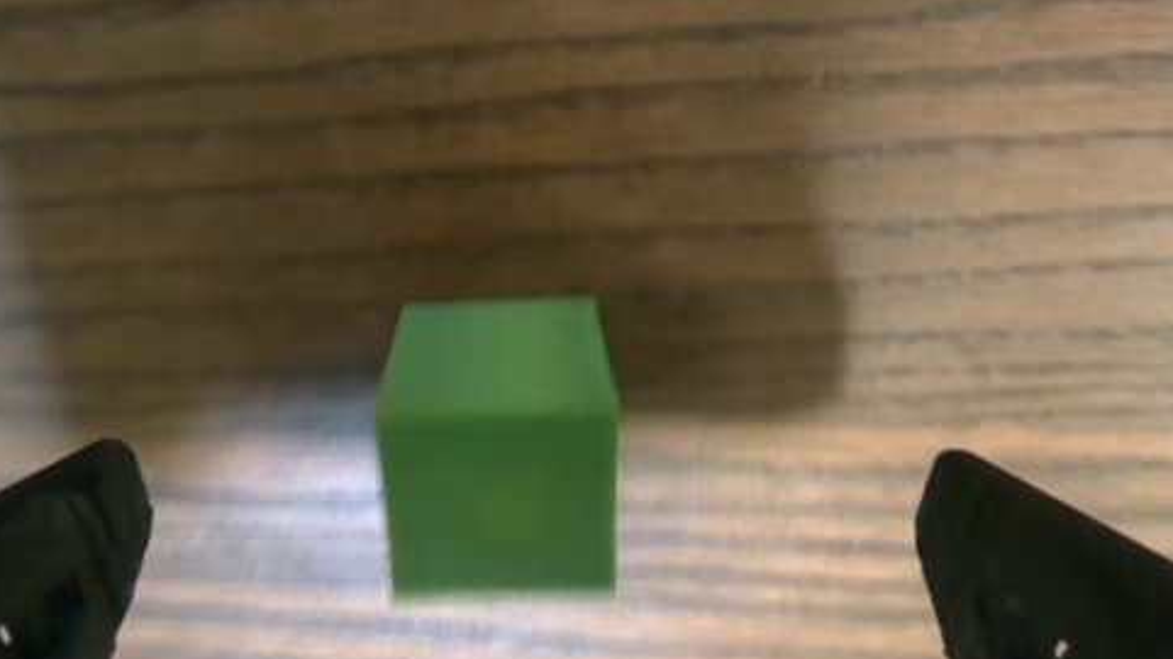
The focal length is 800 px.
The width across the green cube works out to 26 mm.
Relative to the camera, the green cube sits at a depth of 87 mm.
